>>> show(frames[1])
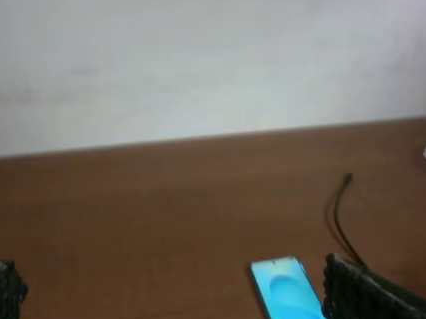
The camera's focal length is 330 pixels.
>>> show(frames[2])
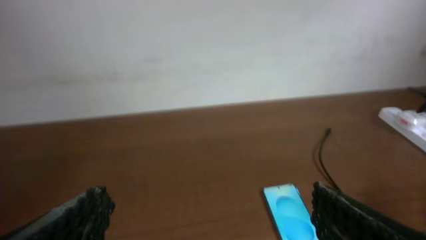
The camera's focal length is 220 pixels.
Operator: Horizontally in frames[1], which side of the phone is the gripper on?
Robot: left
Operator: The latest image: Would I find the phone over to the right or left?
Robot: right
